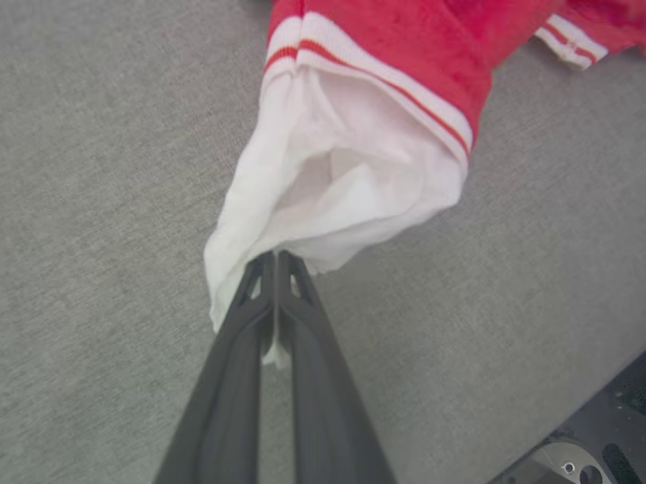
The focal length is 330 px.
Prompt: depth from camera for the spot at pixel (13,466)
[cm]
Response: 11.6

Prompt: Estimate how far from the lens the spot at pixel (540,320) is. [cm]
Response: 16.0

Prompt: Give the 3D distance separating the spot at pixel (387,322) and the spot at pixel (548,373). [cm]
Response: 7.8

Prompt: Okay, the spot at pixel (92,175) versus the spot at pixel (624,413): which one's closer to the camera?
Response: spot at pixel (92,175)

Prompt: camera to the spot at pixel (249,198) distance pls
[cm]
Response: 10.0

Prompt: Quick sanity check: the spot at pixel (387,322) more than 35 cm out from the camera? Yes or no?
Response: no

